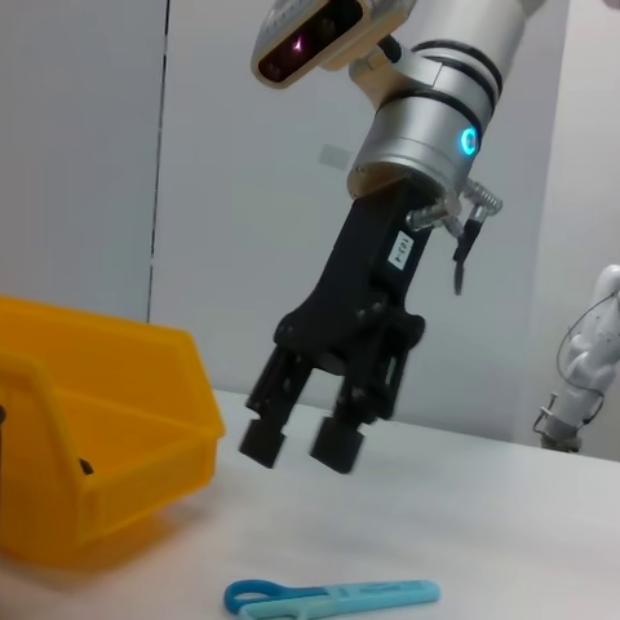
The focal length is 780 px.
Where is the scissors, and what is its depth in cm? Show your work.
Pixel: (336, 597)
Opposite edges: (224, 599), (438, 599)
Size in pixels = 438 - 224 = 214 px
True size ~ 12.3 cm
Depth = focal length * true size / size in pixels = 780 * 12.3 / 214 = 44.8 cm
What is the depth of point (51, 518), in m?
0.420
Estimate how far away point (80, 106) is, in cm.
72.5
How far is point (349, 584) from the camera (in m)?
0.435
